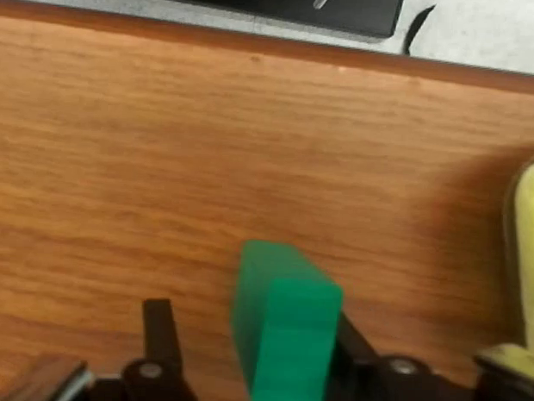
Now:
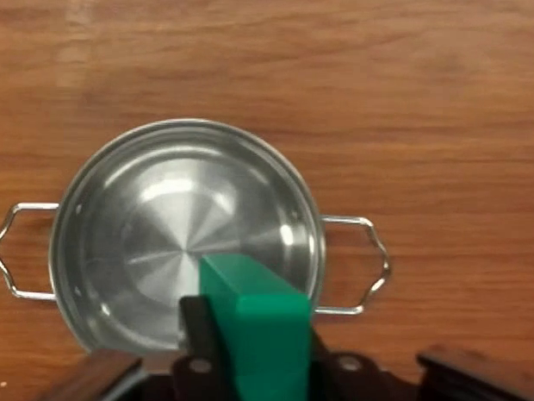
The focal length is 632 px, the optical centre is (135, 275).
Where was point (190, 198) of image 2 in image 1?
out of view
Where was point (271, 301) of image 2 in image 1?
moved
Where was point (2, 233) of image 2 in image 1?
out of view
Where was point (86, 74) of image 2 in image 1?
out of view
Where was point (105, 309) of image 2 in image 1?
out of view
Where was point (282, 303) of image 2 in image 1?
moved
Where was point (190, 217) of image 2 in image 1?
out of view
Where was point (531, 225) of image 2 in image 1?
out of view
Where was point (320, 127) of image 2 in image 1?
out of view
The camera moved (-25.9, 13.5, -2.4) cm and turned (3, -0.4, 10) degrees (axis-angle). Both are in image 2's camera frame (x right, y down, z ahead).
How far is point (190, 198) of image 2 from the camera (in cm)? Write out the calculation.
Match in image 1: out of view, so can't triangulate
Depth by eye ~ 24.0 cm
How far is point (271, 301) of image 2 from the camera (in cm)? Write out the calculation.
Match in image 1: it moved, so can't triangulate
Depth by eye ~ 14.3 cm
